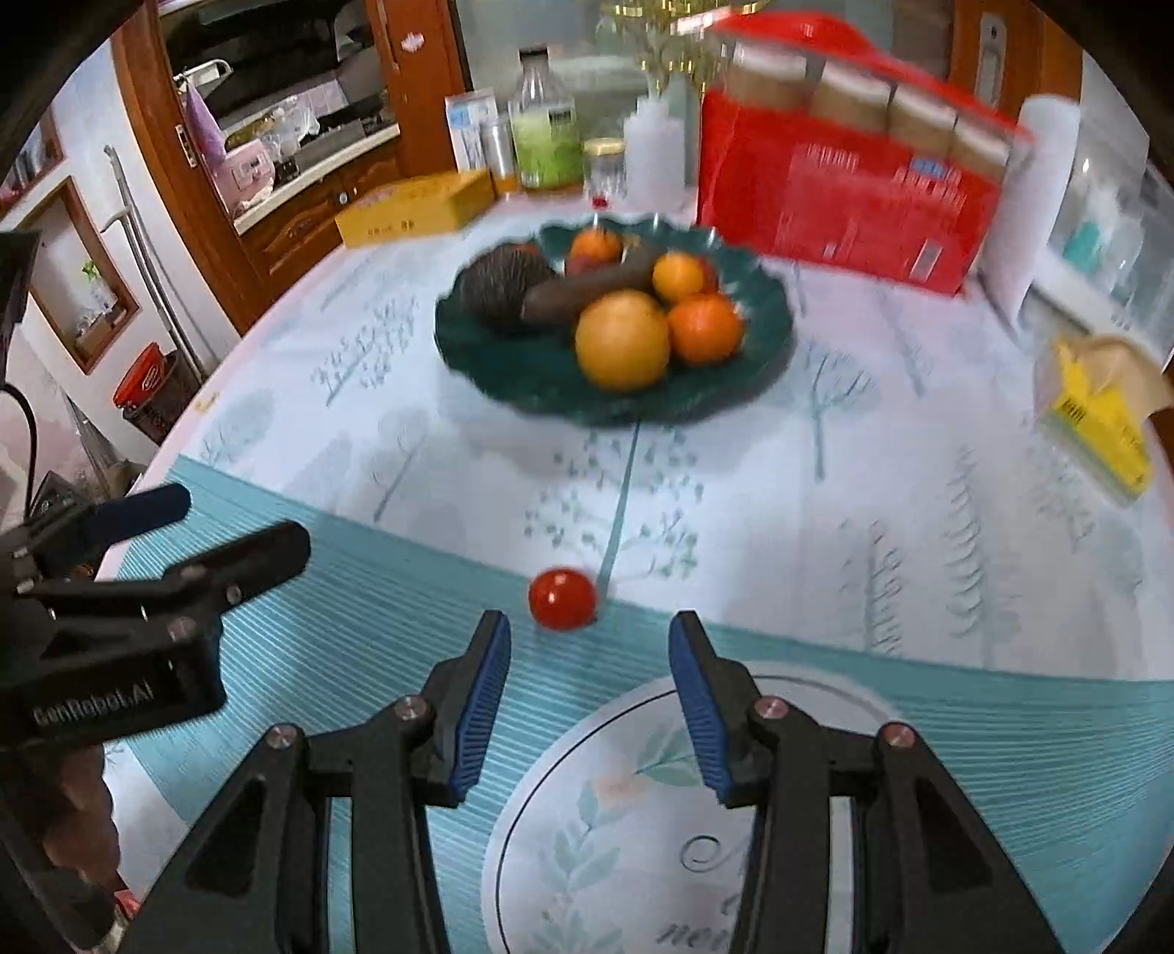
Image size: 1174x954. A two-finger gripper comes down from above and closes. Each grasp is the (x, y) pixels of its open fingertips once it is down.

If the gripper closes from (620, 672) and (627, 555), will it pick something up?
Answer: No

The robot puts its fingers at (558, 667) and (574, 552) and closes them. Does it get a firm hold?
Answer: Yes

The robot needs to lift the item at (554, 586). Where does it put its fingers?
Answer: [[511, 630], [618, 583]]

